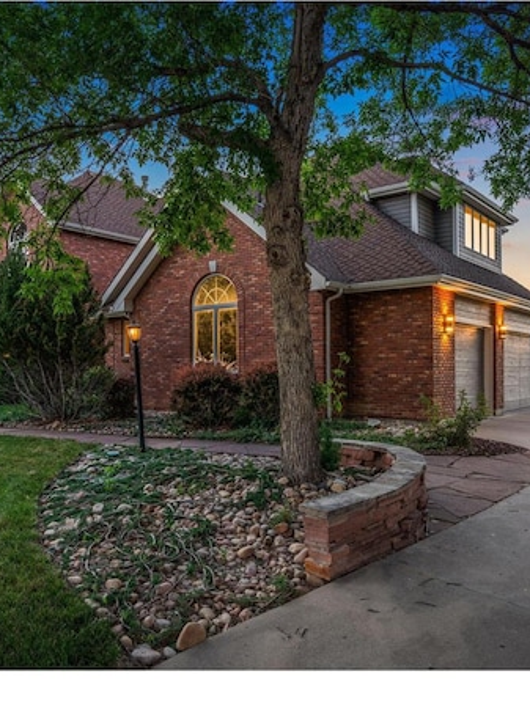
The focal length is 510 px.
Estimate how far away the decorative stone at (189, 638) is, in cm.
246.5
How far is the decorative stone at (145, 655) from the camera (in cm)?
236.3
